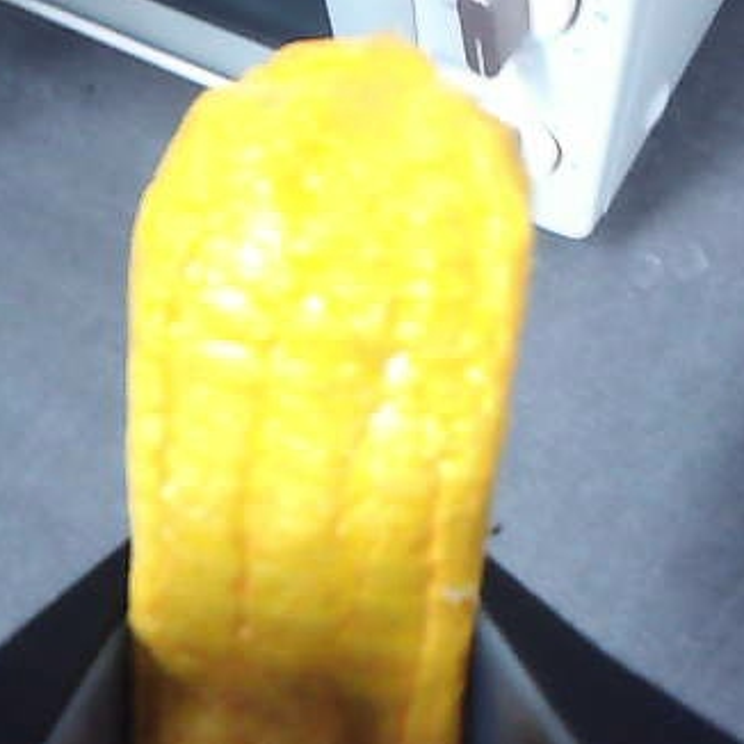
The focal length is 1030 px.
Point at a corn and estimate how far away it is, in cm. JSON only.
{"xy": [329, 272], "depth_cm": 8.5}
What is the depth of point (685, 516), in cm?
36.4
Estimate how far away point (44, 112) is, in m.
0.470
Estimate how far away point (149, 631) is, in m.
0.099
